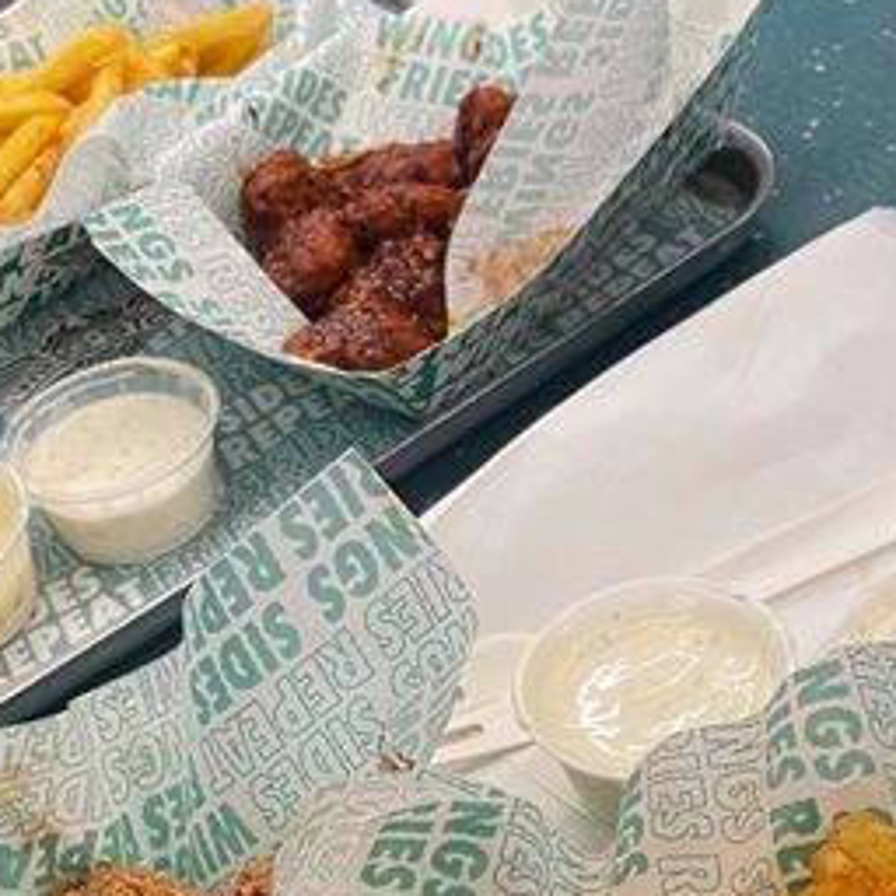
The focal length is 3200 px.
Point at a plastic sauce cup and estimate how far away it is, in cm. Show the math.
Pixel: (645, 673)
Opposite edges: (526, 726), (775, 617)
Size in pixels = sqrt((775 - 526)^2 + (726 - 617)^2) = 272 px
True size: about 7.2 cm
Distance from the camera = focal length * true size / size in pixels = 3200 * 7.2 / 272 = 84.7 cm
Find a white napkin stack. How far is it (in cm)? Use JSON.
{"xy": [803, 432], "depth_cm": 91.9}
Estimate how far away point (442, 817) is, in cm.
72.6
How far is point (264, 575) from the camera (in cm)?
80.4
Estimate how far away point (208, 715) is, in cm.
82.0
